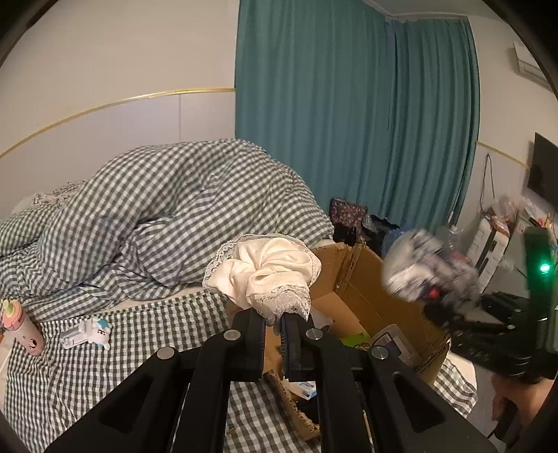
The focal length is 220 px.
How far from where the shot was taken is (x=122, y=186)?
0.361m

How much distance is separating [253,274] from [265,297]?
0.014m

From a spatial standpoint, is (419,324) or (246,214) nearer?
(419,324)

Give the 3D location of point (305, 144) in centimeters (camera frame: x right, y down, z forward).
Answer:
(26.9, -72.7, 154.1)

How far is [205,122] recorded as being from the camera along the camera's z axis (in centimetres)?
109.5

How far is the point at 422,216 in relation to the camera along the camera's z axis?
1.760 meters

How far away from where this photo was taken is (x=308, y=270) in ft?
0.397

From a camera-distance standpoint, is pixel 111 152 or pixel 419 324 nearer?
pixel 419 324

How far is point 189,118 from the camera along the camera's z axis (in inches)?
41.03

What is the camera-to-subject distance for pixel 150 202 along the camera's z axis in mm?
400

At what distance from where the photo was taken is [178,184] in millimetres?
454

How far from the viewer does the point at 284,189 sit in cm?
58.8

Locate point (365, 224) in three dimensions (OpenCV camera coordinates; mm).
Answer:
(919, -134, 1955)

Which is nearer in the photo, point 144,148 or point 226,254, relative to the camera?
point 226,254

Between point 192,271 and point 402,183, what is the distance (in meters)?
2.208

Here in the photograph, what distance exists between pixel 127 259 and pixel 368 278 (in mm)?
532

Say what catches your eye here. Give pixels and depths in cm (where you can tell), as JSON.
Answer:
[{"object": "cream lace-trimmed cloth", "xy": [269, 270]}, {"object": "open cardboard box", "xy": [352, 272], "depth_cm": 43.6}, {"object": "bunched checked duvet", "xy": [174, 209], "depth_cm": 45.5}, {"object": "small white toy", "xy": [91, 333]}, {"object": "pink bottle", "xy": [21, 326]}, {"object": "pack", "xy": [419, 268], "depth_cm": 15.3}]

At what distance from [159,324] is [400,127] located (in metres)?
2.421
